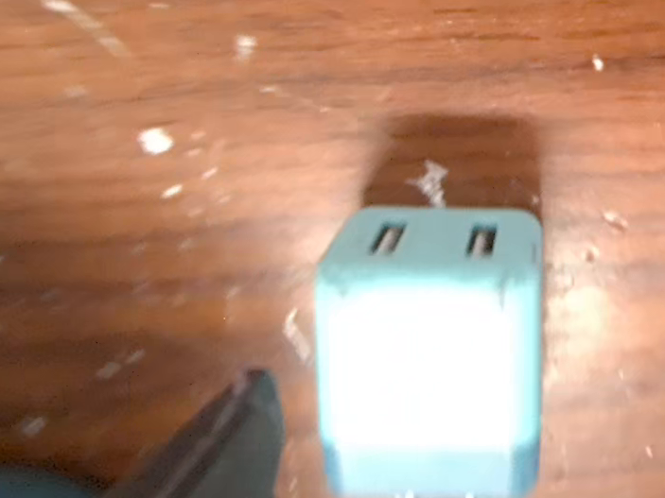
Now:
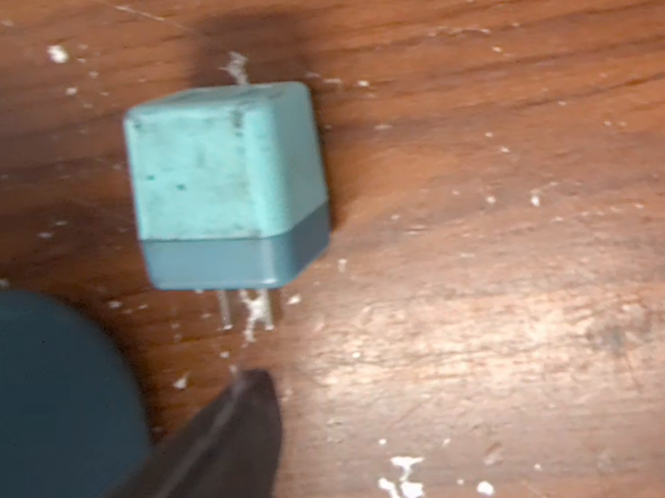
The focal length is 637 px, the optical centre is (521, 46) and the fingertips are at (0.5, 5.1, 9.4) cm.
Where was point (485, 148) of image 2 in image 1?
out of view
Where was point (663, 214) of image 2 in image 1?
out of view
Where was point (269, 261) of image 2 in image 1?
[507, 473]
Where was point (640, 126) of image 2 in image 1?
out of view
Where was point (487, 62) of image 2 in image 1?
out of view
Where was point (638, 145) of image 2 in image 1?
out of view
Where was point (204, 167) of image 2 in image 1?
[441, 352]
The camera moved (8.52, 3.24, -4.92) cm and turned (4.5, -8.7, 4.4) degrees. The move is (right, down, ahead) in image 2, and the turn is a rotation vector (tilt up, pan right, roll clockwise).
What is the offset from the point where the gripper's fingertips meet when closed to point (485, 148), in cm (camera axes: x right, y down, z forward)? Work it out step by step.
Same point in image 1: out of view, so can't triangulate
Depth ≈ 17.5 cm
Right of the camera ≈ -1.0 cm
Down from the camera ≈ 2.6 cm
Offset = (right, down, depth) - fingertips = (-1.0, 2.6, 17.5) - (0.5, 5.1, 9.4) = (-1.5, -2.5, 8.1) cm
Would the fingertips close on that exact spot? no
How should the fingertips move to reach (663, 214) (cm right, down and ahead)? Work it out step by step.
Same point in image 1: out of view, so can't triangulate
Depth ≈ 17.0 cm
Right of the camera ≈ 3.8 cm
Down from the camera ≈ 4.2 cm
Offset = (right, down, depth) - fingertips = (3.8, 4.2, 17.0) - (0.5, 5.1, 9.4) = (3.3, -0.9, 7.6) cm
Would the fingertips close on that exact spot? no
